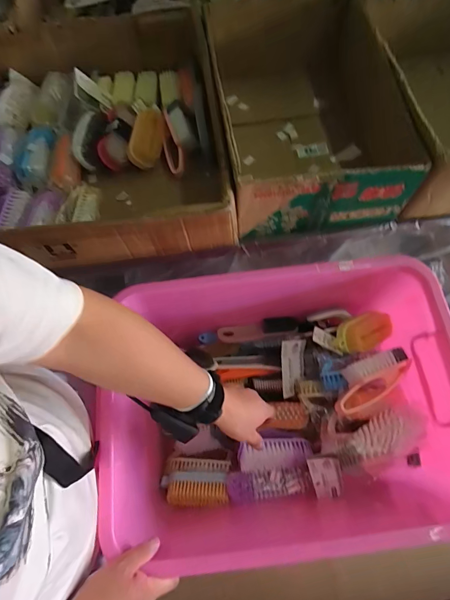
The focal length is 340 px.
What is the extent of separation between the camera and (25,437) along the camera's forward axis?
279 millimetres

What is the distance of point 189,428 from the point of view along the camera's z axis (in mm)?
452

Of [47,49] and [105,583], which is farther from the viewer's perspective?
[47,49]

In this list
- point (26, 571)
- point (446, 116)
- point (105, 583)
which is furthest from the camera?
point (446, 116)

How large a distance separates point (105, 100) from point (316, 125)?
0.46 metres

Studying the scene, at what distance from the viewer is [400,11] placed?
0.67 metres

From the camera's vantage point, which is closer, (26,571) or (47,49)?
(26,571)

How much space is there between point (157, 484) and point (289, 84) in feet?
3.08

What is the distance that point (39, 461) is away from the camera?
0.28 meters

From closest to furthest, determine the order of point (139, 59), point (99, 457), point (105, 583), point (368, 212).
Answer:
point (105, 583), point (99, 457), point (368, 212), point (139, 59)

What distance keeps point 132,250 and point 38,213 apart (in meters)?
0.20

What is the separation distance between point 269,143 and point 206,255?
29.5 centimetres

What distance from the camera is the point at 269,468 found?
58.7cm

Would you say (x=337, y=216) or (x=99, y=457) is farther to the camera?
(x=337, y=216)

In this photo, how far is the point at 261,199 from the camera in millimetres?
533

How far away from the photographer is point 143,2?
736 mm

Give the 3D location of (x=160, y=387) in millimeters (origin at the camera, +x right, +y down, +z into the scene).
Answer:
(-72, 98, 373)

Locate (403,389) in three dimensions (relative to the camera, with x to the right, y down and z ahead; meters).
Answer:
(0.316, 0.158, 0.584)

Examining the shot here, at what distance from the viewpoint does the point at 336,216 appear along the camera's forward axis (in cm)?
60.3

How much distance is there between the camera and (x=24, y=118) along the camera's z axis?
0.72 meters

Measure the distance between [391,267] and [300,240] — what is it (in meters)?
0.16

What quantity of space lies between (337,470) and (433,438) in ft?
0.57

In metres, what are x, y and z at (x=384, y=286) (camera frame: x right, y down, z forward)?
(0.290, -0.024, 0.608)
